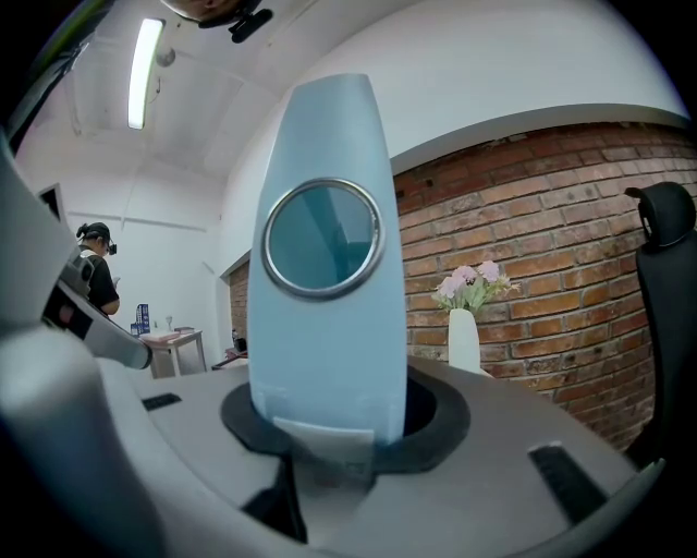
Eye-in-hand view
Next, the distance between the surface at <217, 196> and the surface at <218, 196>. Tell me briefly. Close to 0.02 meters.
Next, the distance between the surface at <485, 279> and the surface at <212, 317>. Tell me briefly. Close to 2.67 meters.
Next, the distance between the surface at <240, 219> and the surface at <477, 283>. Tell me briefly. Close to 1.76 meters.
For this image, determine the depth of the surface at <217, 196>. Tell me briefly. Somewhere near 2.04 meters.
